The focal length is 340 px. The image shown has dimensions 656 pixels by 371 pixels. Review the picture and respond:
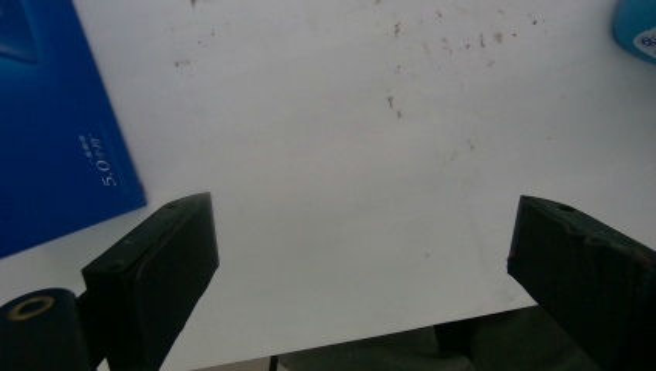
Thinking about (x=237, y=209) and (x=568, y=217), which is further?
(x=237, y=209)

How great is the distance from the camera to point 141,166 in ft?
0.781

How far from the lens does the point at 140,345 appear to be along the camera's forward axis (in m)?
0.062

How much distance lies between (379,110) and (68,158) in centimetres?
18.5

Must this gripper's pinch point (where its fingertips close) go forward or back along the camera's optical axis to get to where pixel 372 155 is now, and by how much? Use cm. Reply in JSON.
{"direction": "forward", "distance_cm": 11.3}

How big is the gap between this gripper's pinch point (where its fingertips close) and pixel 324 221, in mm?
125

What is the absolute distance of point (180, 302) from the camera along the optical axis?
0.254ft

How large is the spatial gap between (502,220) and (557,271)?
0.169 metres

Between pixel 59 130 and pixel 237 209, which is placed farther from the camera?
pixel 237 209

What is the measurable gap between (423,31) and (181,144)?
177mm

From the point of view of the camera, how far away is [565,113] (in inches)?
8.41

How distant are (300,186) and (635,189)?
22.1 centimetres

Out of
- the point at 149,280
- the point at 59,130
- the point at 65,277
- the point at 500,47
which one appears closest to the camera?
the point at 149,280

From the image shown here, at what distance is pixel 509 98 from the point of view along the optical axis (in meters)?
0.214

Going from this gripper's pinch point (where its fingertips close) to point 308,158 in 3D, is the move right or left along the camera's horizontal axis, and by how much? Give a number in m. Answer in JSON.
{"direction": "left", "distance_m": 0.023}

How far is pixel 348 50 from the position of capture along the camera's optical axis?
0.707ft

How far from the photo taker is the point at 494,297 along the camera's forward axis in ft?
0.781

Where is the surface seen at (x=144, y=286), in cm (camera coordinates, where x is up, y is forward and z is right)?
(-1.9, 6.3, -3.5)

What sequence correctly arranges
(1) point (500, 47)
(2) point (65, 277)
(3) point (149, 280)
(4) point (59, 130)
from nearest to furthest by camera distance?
1. (3) point (149, 280)
2. (4) point (59, 130)
3. (1) point (500, 47)
4. (2) point (65, 277)

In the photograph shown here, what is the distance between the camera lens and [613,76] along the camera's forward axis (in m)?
0.208

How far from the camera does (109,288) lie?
0.059 meters

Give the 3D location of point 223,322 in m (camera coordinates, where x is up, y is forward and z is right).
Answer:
(-0.104, 0.256, -0.080)

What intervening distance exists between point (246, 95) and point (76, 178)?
110 mm

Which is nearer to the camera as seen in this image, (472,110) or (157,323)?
(157,323)

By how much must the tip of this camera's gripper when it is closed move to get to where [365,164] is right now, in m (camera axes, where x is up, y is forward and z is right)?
(0.022, 0.114, 0.016)

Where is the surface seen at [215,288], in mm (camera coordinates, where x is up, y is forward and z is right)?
(-77, 251, -84)

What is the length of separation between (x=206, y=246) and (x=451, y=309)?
20.6 cm
